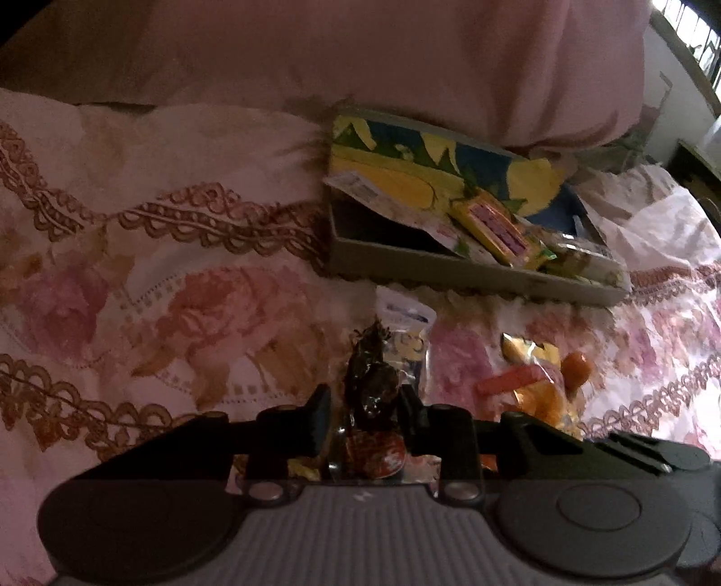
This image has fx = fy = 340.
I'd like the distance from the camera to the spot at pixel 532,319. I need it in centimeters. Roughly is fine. That's 29cm.
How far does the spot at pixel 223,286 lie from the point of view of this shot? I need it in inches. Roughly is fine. 9in.
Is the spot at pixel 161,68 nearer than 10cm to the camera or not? no
